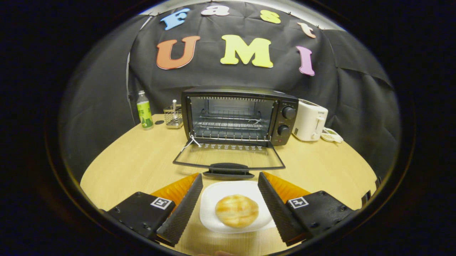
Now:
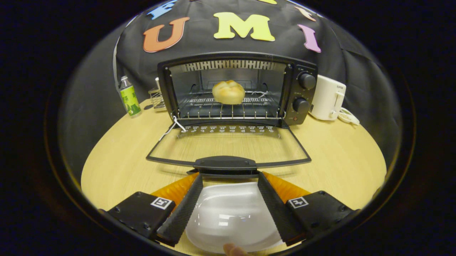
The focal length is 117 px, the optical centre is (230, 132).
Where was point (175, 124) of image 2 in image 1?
[192, 141]
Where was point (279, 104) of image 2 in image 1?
[267, 130]
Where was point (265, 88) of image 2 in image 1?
[259, 116]
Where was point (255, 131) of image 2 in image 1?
[249, 149]
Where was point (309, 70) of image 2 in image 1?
[291, 104]
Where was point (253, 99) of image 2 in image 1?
[249, 125]
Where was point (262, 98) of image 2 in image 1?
[256, 124]
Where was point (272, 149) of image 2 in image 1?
[261, 162]
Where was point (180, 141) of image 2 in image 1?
[193, 154]
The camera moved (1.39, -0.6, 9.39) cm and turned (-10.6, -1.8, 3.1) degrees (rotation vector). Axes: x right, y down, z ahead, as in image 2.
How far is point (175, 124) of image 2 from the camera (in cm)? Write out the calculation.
Same point in image 1: (192, 141)
Lens distortion: too large to triangulate
Estimated depth: about 24.2 cm
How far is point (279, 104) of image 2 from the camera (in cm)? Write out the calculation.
Same point in image 1: (267, 130)
Lens distortion: too large to triangulate
Estimated depth: about 22.9 cm
